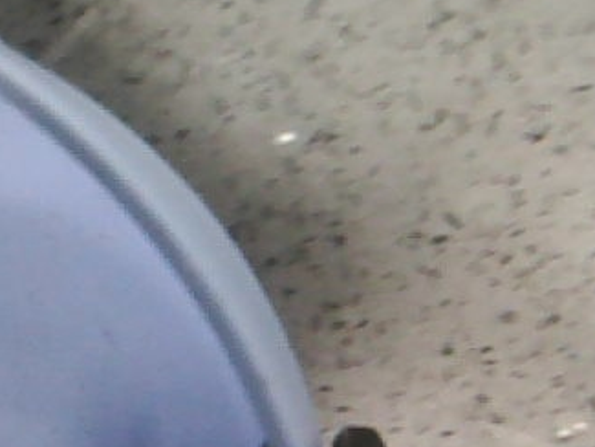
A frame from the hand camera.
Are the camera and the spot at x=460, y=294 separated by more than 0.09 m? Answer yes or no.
Yes.
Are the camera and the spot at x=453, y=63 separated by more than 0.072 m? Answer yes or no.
Yes.
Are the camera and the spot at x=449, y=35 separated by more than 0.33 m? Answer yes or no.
No.
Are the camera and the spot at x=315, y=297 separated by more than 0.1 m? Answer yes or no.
Yes.
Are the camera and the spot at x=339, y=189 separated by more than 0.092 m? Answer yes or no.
Yes.
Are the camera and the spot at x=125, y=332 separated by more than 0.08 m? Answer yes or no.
Yes.
